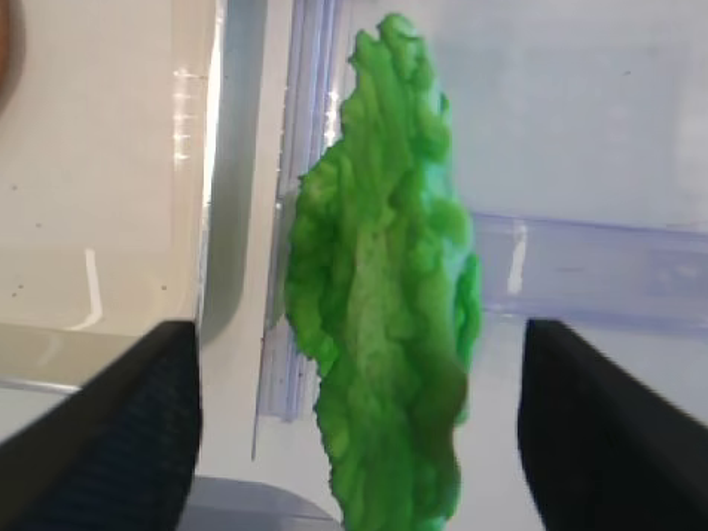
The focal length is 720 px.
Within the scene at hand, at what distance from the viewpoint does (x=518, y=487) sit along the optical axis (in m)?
0.260

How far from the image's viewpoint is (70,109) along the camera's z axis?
236 millimetres

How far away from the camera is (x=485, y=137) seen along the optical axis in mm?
232

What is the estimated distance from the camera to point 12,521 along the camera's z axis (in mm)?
63

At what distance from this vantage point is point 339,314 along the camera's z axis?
163 mm

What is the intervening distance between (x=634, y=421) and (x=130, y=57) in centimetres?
19.9

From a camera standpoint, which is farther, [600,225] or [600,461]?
[600,225]

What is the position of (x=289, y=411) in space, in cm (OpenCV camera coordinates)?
(-2.2, 5.0, 25.6)

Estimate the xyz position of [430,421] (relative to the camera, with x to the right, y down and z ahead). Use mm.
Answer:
(15, 29, 140)

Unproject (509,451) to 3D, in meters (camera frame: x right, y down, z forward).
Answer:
(0.054, 0.064, 0.257)

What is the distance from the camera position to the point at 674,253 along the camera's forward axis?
23.8 centimetres

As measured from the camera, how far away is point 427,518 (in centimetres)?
14.5

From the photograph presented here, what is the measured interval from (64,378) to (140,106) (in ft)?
0.300

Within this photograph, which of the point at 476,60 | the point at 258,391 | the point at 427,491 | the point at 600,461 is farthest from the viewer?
the point at 258,391

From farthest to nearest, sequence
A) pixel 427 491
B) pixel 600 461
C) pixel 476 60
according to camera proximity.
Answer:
pixel 476 60, pixel 427 491, pixel 600 461

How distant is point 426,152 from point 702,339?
0.154 m

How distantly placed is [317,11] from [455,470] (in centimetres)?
14.9

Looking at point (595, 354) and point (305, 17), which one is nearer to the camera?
point (595, 354)

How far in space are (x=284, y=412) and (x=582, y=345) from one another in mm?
163

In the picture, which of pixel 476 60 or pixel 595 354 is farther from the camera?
pixel 476 60

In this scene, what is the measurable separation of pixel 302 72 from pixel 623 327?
136 millimetres

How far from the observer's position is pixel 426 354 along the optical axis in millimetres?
137

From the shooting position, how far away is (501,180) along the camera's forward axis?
0.235 meters
